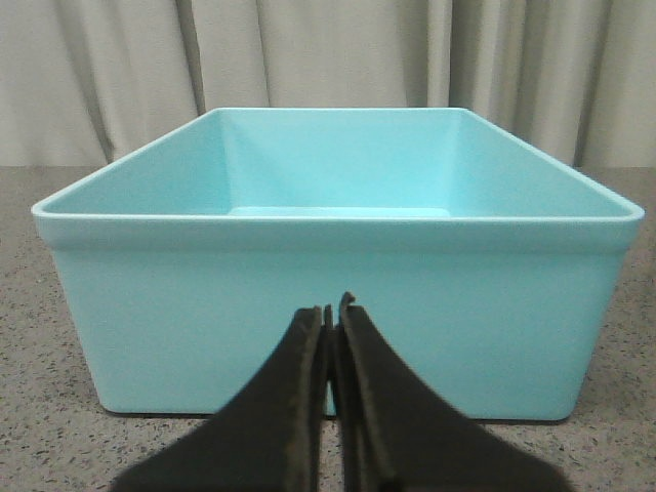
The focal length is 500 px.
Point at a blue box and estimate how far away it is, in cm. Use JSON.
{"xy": [479, 250], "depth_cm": 19.0}
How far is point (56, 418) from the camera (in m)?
0.233
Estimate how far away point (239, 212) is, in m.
0.494
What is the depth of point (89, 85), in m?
0.658
